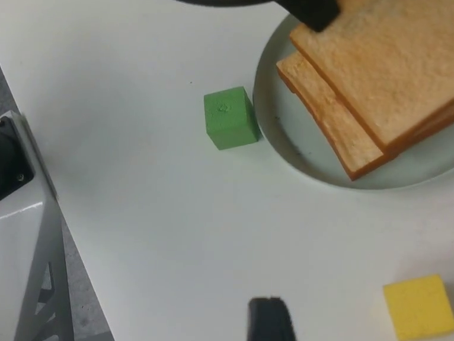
The breadth of the green cube seen at (230, 119) is about 0.039 m.
In this image, the depth of the yellow cube seen at (420, 310) is roughly 0.333 m.
